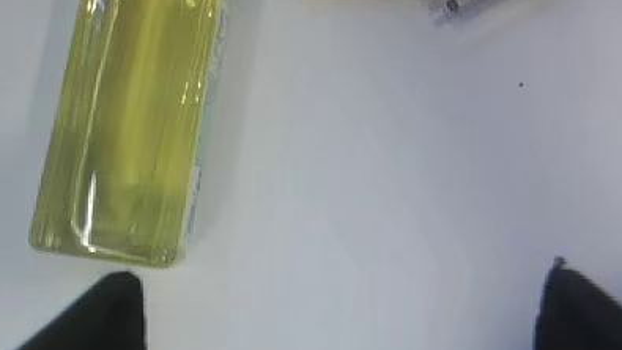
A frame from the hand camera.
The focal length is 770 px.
**Question:** What is the distance that the fingertips are from the bottle @ column 118, row 183 in inches?
**Answer:** ~8.0 in

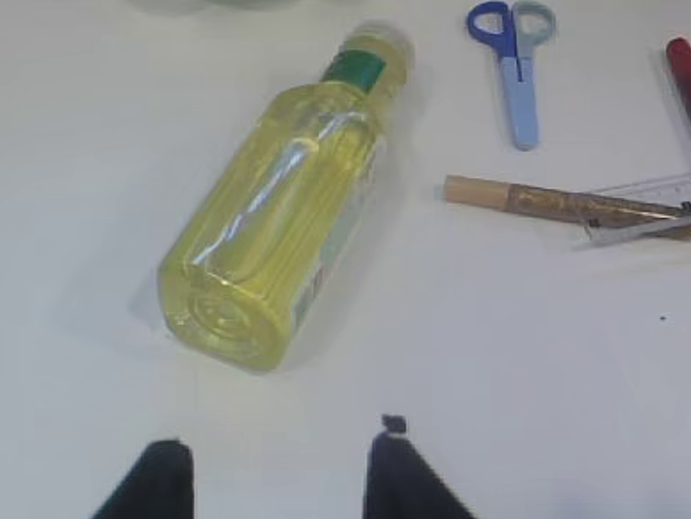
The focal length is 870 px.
**Question:** What is the distance that the fingertips are from the yellow-liquid plastic bottle @ column 244, row 271 in inches?
**Answer:** ~9.5 in

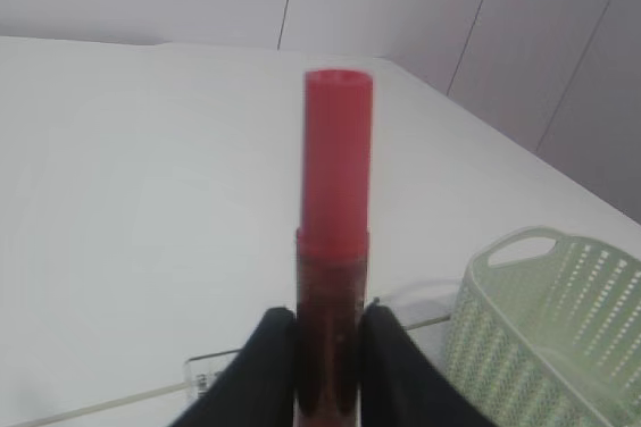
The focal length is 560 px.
**Question:** What is the distance that the fingertips are from the basket @ column 564, row 341 in inches?
**Answer:** ~13.8 in

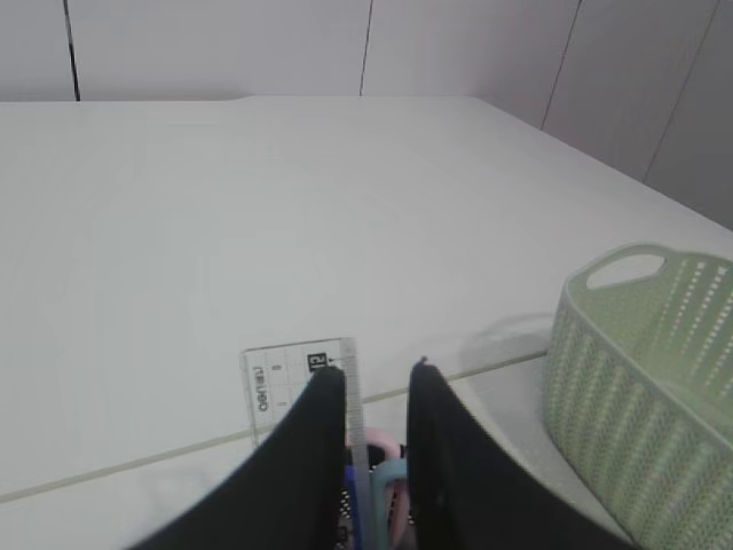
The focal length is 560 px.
**Question:** What is the distance that the fingertips are from the green basket @ column 637, row 403 in inches?
**Answer:** ~7.1 in

